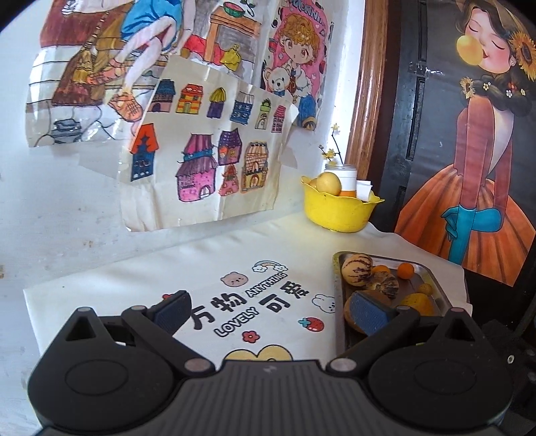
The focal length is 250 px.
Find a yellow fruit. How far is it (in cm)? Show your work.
Pixel: (328, 183)
Opposite edges: (316, 180), (341, 186)
Apparent size = √((341 - 316)² + (186 - 180)²) = 26 px
Physical size ≈ 5.7 cm
Depth = focal length × physical size / apparent size = 250 × 5.7 / 26 = 54.8 cm
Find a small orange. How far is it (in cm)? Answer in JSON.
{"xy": [404, 271], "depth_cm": 39.7}
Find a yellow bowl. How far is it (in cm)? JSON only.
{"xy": [337, 214], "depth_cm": 54.6}
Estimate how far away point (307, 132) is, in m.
0.607
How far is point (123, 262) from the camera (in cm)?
31.5
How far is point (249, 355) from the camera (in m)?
0.223
